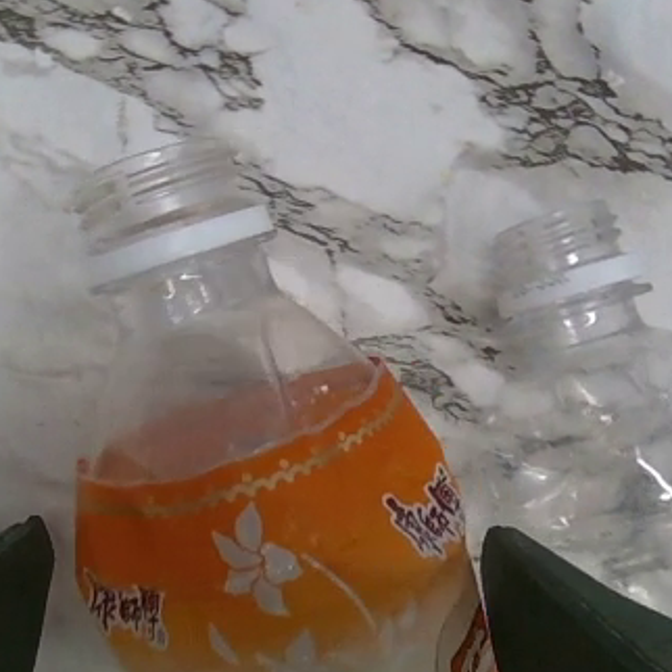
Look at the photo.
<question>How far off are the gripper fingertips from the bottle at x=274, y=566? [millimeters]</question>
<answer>34 mm</answer>
